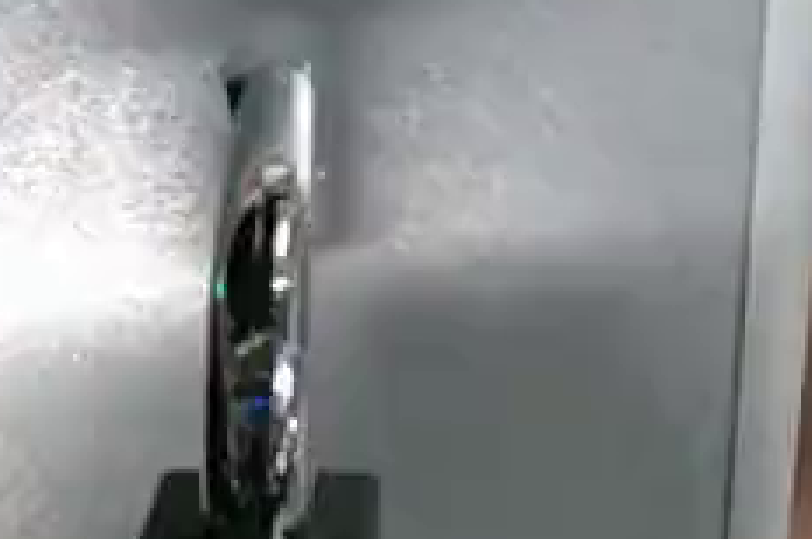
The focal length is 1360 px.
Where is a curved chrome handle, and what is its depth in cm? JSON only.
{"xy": [257, 281], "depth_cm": 14.0}
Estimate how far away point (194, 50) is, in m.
0.17
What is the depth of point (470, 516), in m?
0.20
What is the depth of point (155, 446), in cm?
18.3
